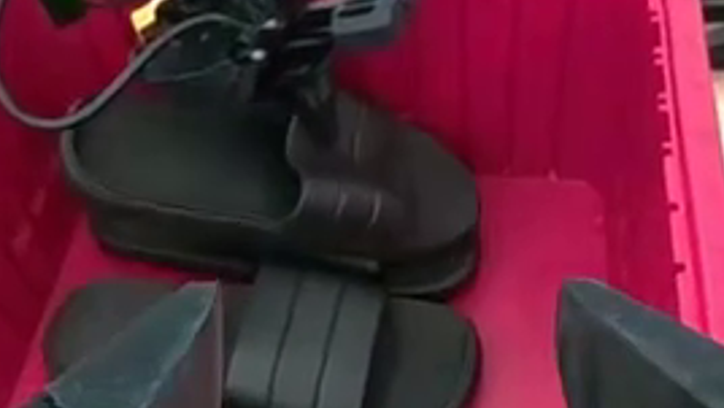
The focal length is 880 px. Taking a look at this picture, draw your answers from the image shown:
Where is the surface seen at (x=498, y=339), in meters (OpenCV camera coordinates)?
(0.086, 0.086, 0.574)

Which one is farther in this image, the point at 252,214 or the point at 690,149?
the point at 252,214

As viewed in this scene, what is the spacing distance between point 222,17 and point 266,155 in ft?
0.396

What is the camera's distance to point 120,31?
1.917 ft

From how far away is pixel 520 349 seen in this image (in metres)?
0.567

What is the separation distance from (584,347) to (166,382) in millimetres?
48

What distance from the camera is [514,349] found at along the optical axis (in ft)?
1.861

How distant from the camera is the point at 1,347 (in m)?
0.560

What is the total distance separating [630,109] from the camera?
52.4 centimetres

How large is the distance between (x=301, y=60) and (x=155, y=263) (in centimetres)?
21.2

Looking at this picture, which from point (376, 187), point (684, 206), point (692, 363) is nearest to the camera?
point (692, 363)

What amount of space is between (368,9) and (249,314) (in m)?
0.195

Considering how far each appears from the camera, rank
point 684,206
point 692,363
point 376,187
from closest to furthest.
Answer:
point 692,363 → point 684,206 → point 376,187

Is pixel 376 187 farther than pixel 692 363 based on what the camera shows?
Yes

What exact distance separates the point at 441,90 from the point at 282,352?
20.4cm

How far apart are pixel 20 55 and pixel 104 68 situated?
62 mm

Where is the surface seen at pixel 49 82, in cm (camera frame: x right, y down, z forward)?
(-21.8, -8.5, 59.3)

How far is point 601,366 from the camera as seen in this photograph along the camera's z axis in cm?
9.5

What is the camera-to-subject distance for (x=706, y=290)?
36.0 cm

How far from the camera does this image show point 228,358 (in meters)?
0.528

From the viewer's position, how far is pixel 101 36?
0.588 m

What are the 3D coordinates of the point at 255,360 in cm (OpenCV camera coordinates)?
(-6.2, 9.0, 50.7)
